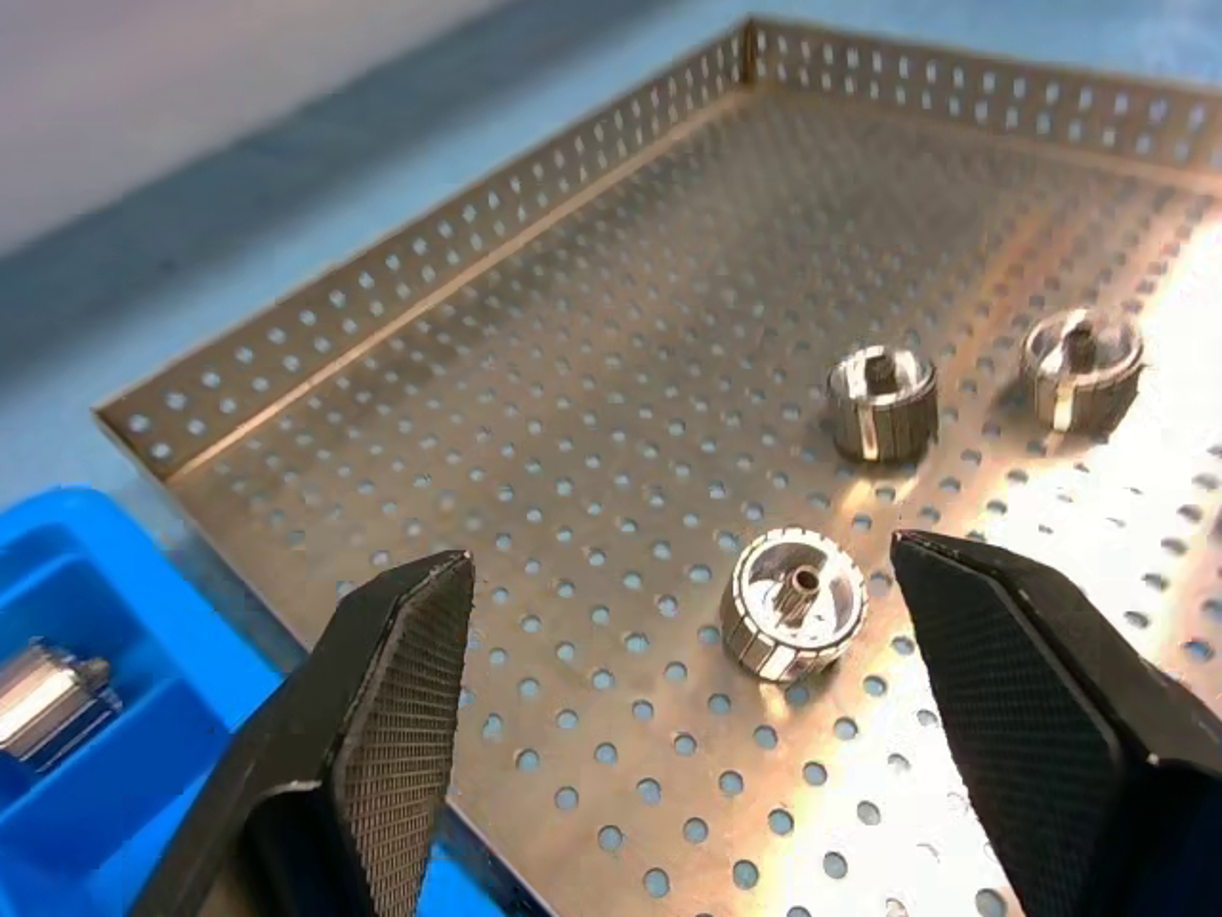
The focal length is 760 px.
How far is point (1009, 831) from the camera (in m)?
0.077
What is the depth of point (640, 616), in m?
0.228
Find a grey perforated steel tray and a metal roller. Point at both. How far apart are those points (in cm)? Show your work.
Grey perforated steel tray: pixel (562, 381), depth ≈ 29.9 cm
Metal roller: pixel (884, 390), depth ≈ 25.5 cm
Difference in the image plane ≈ 11.2 cm
Depth difference = 29.9 − 25.5 = 4.4 cm
Straight-line distance = √(difference in the image plane² + depth difference²) = √(11.2² + 4.4²) = 12.0 cm
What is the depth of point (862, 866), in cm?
17.7
